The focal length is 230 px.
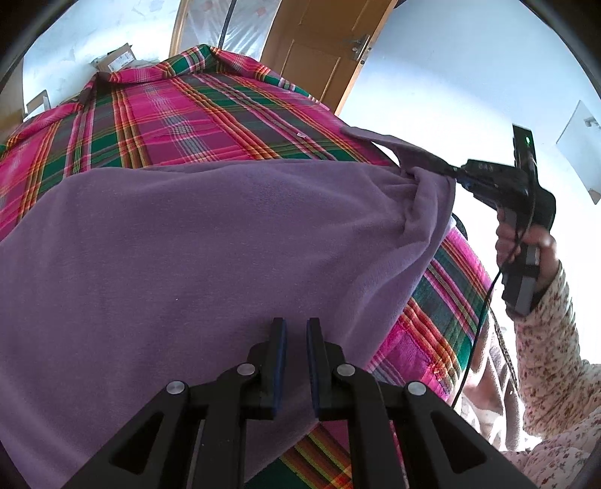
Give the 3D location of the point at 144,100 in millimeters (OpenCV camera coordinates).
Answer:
(-254, -270, 246)

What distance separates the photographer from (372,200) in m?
0.210

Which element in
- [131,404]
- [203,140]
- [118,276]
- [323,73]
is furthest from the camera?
[323,73]

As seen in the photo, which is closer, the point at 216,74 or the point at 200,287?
the point at 200,287

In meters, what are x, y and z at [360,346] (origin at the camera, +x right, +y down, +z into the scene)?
(0.038, 0.051, 0.133)

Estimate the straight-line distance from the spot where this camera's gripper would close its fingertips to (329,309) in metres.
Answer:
0.022

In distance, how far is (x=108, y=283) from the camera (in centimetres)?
9.9

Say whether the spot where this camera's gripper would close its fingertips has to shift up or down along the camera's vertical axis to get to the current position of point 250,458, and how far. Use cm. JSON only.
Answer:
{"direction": "down", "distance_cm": 6.3}

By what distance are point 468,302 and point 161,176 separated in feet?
1.058

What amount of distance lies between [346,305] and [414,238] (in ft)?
0.335

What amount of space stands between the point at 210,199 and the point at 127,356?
11.0 centimetres

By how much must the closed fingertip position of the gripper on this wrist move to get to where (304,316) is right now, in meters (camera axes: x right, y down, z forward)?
(0.004, -0.005, 0.002)

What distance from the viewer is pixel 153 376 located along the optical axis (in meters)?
0.090

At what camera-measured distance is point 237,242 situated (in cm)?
14.3

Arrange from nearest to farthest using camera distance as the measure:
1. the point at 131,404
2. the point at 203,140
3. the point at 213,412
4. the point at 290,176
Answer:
the point at 213,412 → the point at 131,404 → the point at 290,176 → the point at 203,140

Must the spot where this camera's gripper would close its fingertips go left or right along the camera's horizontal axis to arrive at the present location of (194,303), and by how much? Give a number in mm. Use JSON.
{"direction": "left", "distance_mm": 57}

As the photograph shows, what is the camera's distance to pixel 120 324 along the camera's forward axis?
0.094 meters

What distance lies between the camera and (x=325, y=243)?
0.540ft

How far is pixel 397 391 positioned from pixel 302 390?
0.185ft

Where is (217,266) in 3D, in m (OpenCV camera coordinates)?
(-0.048, 0.001, 0.131)

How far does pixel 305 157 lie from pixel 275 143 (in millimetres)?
41

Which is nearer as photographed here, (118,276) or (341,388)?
(341,388)

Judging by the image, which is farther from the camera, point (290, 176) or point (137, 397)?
point (290, 176)

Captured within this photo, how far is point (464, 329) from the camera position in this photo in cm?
18.6

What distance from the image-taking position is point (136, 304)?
4.04 inches

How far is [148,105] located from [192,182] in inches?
10.50

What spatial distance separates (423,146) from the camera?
107.0 cm
